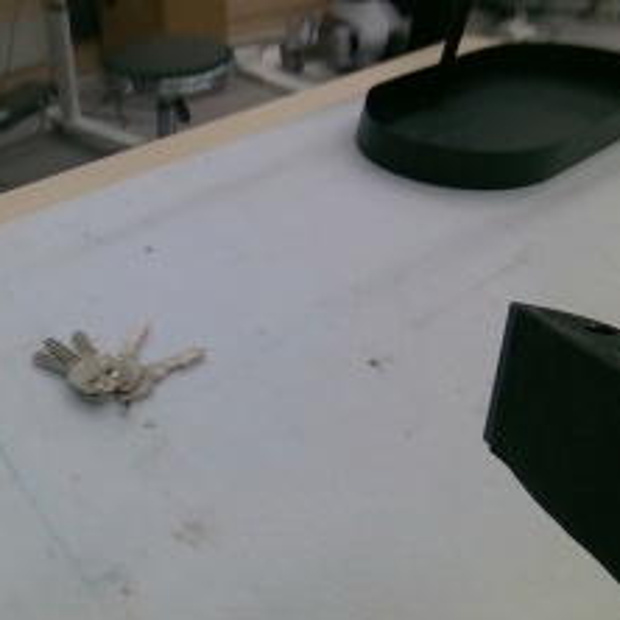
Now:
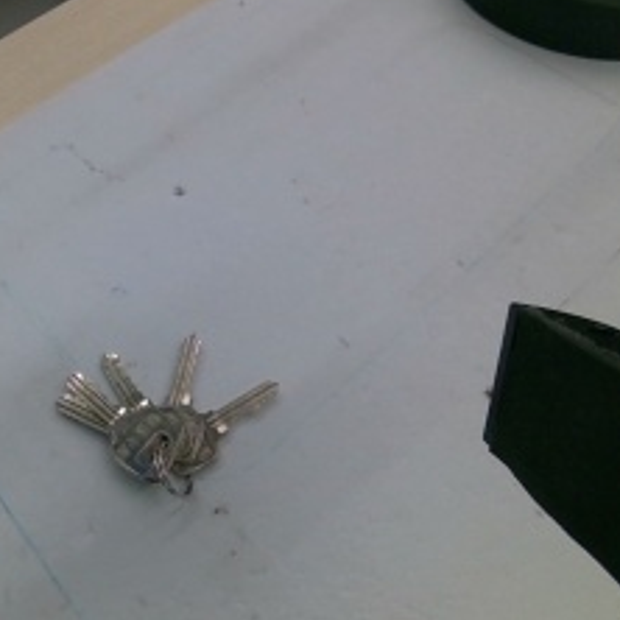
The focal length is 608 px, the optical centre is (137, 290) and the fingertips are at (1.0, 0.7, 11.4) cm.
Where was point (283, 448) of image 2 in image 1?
[205, 389]
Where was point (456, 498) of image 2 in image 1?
[342, 424]
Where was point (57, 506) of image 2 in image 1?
[19, 417]
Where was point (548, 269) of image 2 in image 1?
[423, 296]
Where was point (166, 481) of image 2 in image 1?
[107, 403]
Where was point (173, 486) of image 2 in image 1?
[113, 407]
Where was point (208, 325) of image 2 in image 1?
[158, 319]
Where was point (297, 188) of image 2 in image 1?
[236, 249]
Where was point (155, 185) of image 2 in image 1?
[131, 246]
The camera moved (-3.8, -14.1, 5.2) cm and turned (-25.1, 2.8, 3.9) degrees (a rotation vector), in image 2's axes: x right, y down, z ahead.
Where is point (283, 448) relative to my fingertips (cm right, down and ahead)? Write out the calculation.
Match in image 1: (205, 389)
Lens distortion: small
Without the rotation = (205, 389) rotated by (25.1, -2.8, -3.9) degrees = (173, 114)
Shift in y = 114 - 448 = -334 px
Pixels from centre = 114 - 290 = -176 px
Depth = (focal length * move down - pixels from centre * move ahead) / shift = (608 * (-14.1) - (-176) * 5.2) / (-334) = (-8572.8 - (-915.2)) / (-334) = -7657.6 / (-334) = 22.9 cm
Right of the camera = (x - centre x) * depth / focal length = (283 - 137) * 22.9 / 608 = 5.5 cm
Down from the camera = (y - centre y) * depth / focal length = (448 - 290) * 22.9 / 608 = 6.0 cm
Offset = (right, down, depth) - fingertips = (5.5, 6.0, 22.9) - (1.0, 0.7, 11.4) = (4.5, 5.3, 11.5) cm
If I closed now, would that point be between the fingertips? no
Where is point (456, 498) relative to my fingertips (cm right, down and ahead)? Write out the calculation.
Match in image 1: (342, 424)
Lens distortion: small
Without the rotation = (342, 424) rotated by (25.1, -2.8, -3.9) degrees = (309, 140)
Shift in y = 140 - 498 = -358 px
Pixels from centre = 140 - 290 = -150 px
Depth = (focal length * move down - pixels from centre * move ahead) / shift = (608 * (-14.1) - (-150) * 5.2) / (-358) = (-8572.8 - (-780)) / (-358) = -7792.8 / (-358) = 21.8 cm
Right of the camera ≈ 11.6 cm
Down from the camera ≈ 7.5 cm
Offset = (right, down, depth) - fingertips = (11.6, 7.5, 21.8) - (1.0, 0.7, 11.4) = (10.6, 6.8, 10.4) cm
If I closed now, would that point be between the fingertips? no
